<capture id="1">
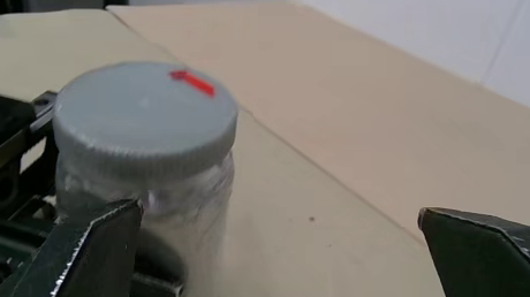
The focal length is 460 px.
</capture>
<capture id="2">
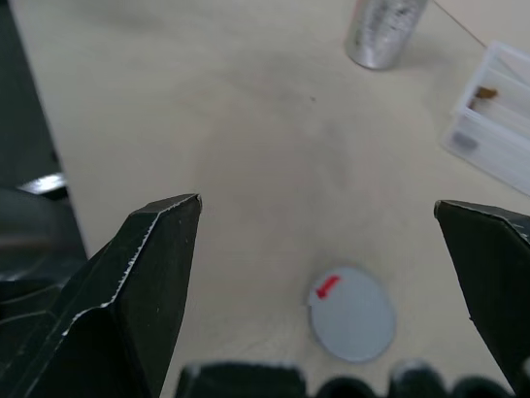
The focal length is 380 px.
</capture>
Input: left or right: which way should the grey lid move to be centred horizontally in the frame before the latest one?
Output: right
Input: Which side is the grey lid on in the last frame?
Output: right
